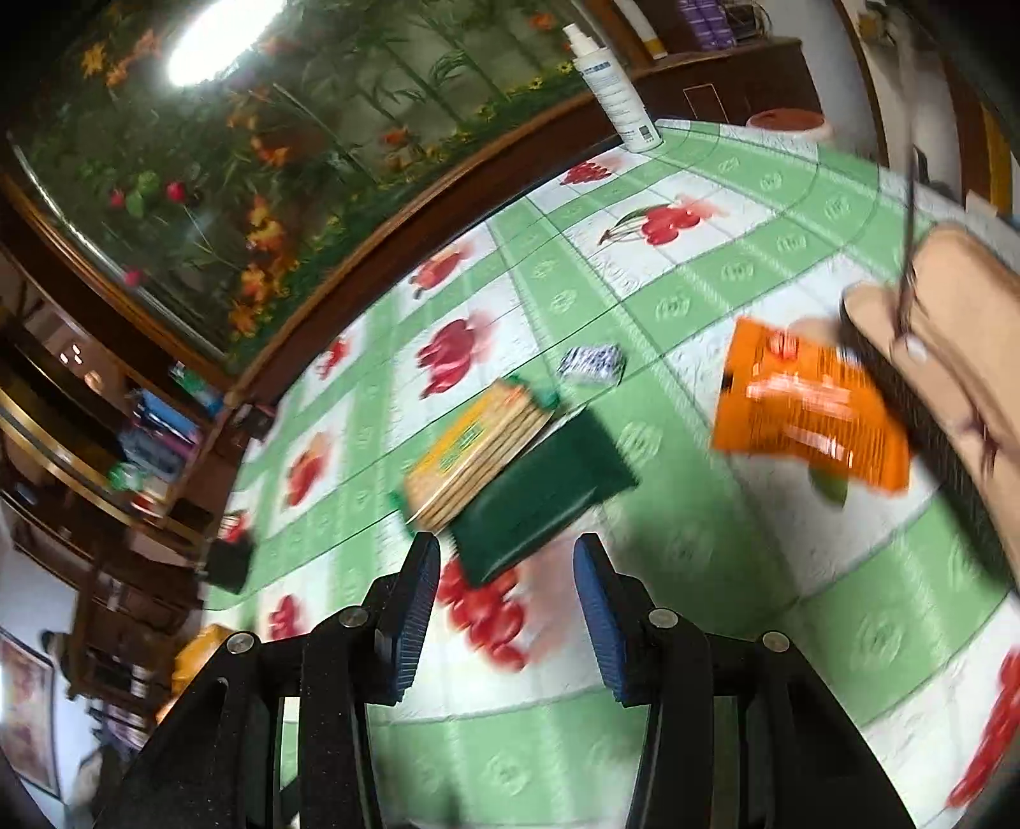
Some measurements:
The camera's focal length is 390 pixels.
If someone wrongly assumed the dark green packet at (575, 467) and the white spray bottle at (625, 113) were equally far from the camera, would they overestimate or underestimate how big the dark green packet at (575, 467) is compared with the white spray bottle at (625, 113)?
Overestimate.
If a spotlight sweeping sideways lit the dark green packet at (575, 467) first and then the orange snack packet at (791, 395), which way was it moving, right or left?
Right.
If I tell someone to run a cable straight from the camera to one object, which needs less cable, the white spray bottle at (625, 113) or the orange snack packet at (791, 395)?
The orange snack packet.
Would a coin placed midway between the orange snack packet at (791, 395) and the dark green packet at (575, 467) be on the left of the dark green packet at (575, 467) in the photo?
No.
